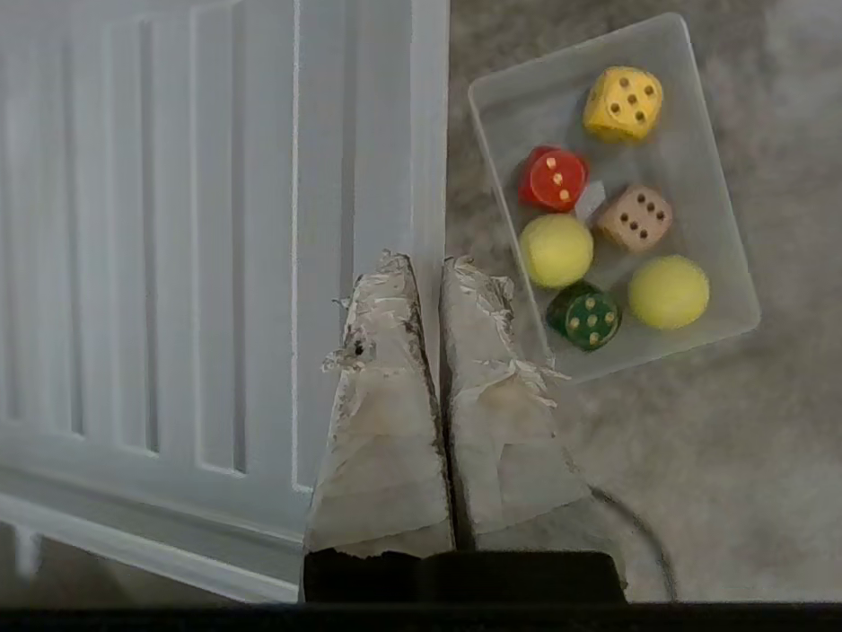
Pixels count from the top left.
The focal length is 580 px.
Query: Would the green die at pixel column 583, row 314 be too wide for fingers opened to 9.6 centimeters?
Result: No
Query: Does the brown die at pixel column 635, row 220 have a width above 2 centimeters?
Result: Yes
Query: Is the red die at pixel column 556, row 175 less wide than 4 centimeters?
Result: No
